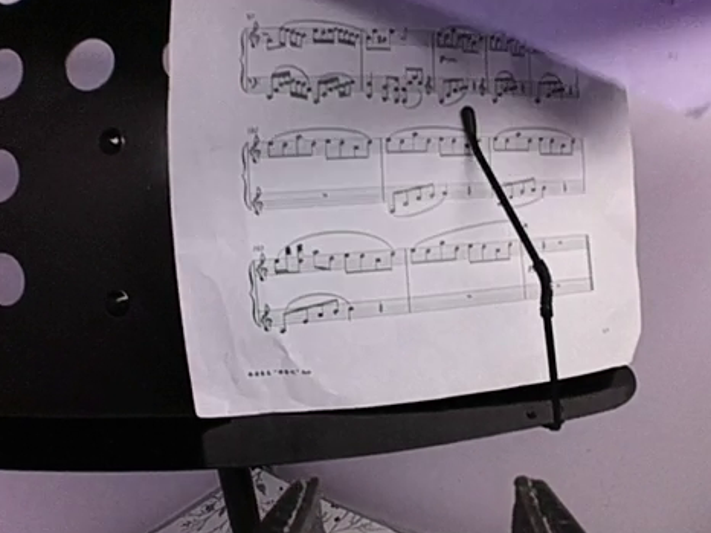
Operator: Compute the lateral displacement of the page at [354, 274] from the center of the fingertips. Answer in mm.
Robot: 26 mm left
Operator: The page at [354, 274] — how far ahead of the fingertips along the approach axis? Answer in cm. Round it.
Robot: About 12 cm
